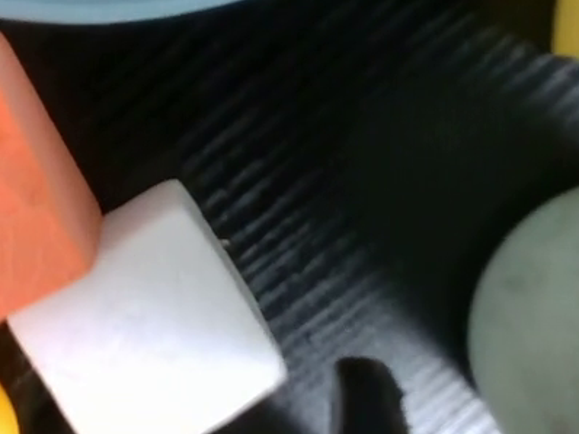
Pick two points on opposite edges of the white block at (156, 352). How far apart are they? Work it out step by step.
True span ≈ 3.6 cm
Endpoints: (97, 257), (206, 433)
Span in the image = √((206 − 97)² + (433 − 257)²) = 207 px
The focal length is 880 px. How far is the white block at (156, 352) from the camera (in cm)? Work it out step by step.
Distance = focal length × true span / span in the image = 880 × 3.6 / 207 = 15.3 cm
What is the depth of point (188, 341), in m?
0.14
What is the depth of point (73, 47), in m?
0.16
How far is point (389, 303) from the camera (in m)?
0.17
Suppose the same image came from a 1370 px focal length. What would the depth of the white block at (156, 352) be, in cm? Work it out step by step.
Distance = focal length × true span / span in the image = 1370 × 3.6 / 207 = 23.8 cm
